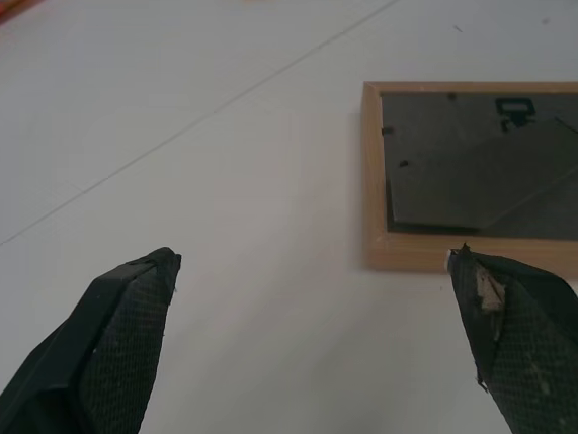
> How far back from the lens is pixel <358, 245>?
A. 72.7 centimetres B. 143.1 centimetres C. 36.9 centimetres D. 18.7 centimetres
D
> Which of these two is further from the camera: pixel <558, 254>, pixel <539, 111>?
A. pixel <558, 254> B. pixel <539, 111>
B
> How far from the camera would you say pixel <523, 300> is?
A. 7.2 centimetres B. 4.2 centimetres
A
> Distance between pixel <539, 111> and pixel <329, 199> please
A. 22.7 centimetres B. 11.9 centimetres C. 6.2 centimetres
B
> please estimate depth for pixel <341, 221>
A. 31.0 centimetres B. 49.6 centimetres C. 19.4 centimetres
C
